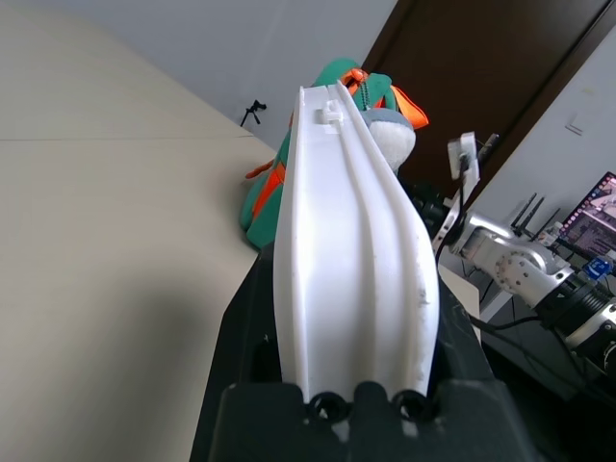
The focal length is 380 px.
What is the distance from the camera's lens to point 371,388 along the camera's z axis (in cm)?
6.7

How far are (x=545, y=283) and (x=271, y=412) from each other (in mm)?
436

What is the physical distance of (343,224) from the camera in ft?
0.283

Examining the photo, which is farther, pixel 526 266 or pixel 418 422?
pixel 526 266

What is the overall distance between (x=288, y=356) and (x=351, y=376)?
1.3cm

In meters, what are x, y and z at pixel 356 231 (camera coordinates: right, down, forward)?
(0.011, 0.000, 0.085)

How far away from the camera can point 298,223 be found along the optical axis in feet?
0.279

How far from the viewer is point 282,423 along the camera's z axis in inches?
2.40

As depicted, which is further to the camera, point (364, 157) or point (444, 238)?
point (444, 238)

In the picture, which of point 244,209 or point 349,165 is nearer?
point 349,165

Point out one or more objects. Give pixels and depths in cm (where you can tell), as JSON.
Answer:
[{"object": "monitor", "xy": [597, 207]}, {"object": "pencil case", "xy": [351, 250], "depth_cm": 8.2}]

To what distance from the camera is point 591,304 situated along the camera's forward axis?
388 mm

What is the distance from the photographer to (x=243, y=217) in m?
0.492

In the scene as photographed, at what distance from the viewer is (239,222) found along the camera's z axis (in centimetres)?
51.9

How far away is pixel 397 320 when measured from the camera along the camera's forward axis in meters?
0.076

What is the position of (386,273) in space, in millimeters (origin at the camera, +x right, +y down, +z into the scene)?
(16, 8, 79)

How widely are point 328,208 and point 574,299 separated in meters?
0.415
